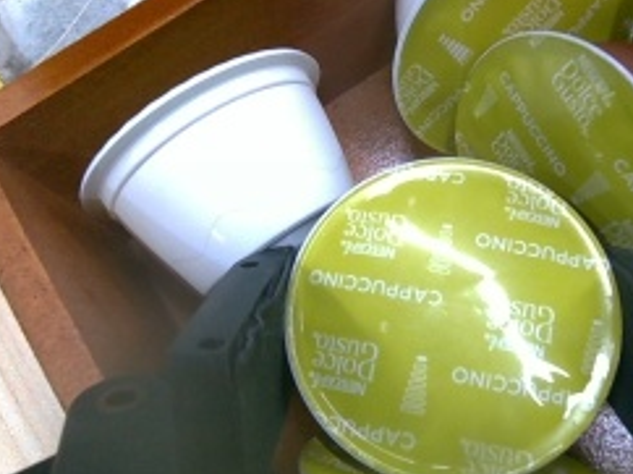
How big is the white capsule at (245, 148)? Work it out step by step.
Real size ≈ 4.2 cm
Endpoints: (132, 229), (318, 97)
Size in the image = √((318 - 132)² + (229 - 97)²) = 228 px
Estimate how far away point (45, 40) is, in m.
0.12
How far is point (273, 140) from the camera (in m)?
0.10
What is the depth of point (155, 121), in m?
0.09
